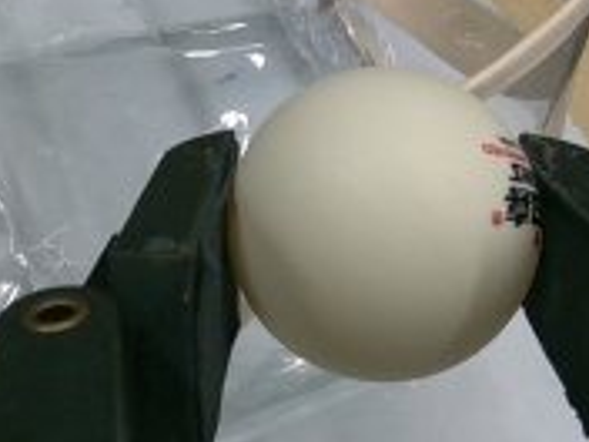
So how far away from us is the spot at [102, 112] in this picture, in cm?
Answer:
~36.6cm.
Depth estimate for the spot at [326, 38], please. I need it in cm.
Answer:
~39.9cm.
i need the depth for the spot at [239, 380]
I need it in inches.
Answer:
~12.6in.
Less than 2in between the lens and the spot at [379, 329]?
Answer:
No.
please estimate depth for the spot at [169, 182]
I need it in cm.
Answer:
~8.9cm.
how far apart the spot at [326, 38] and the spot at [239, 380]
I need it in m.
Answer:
~0.191m.
